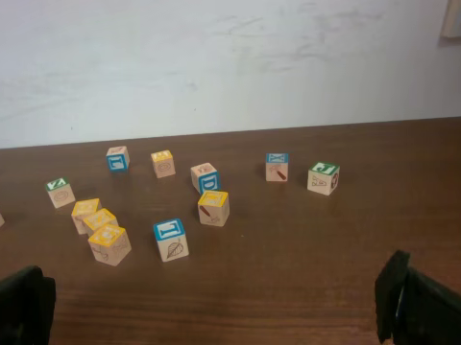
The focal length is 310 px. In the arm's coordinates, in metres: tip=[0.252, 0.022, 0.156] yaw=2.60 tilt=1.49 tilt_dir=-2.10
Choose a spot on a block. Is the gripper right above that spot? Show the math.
Block: at (170, 238)
Spot straight below the gripper: below the image
Error right in the image ≈ -0.049 m
Error up in the image ≈ 0.185 m
Image right, in the arm's axes = (cos(yaw), sin(yaw)) = (cos(2.60), sin(2.60)) = (-0.857, 0.516)
Image up, in the arm's axes = (-sin(yaw), cos(yaw)) = (-0.516, -0.857)
Move = error right * image right + error up * image up = -0.049 * (-0.857, 0.516) + 0.185 * (-0.516, -0.857) = (-0.053, -0.184) m
Goal = tip + move = (0.252, 0.022) + (-0.053, -0.184) = (0.199, -0.162) m
Distance to move = sqrt((-0.053)^2 + (-0.184)^2) = 0.191 m
Lined up (within 0.02 m)? 0.191 >= 0.02, so no
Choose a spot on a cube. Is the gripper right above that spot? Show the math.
Cube: at (324, 172)
Spot straight below the gripper: below the image
Error right in the image ≈ 0.145 m
Error up in the image ≈ 0.292 m
Image right, in the arm's axes = (cos(yaw), sin(yaw)) = (cos(2.60), sin(2.60)) = (-0.857, 0.516)
Image up, in the arm's axes = (-sin(yaw), cos(yaw)) = (-0.516, -0.857)
Move = error right * image right + error up * image up = 0.145 * (-0.857, 0.516) + 0.292 * (-0.516, -0.857) = (-0.275, -0.175) m
Goal = tip + move = (0.252, 0.022) + (-0.275, -0.175) = (-0.023, -0.153) m
Distance to move = sqrt((-0.275)^2 + (-0.175)^2) = 0.326 m
Lined up (within 0.02 m)? 0.326 >= 0.02, so no
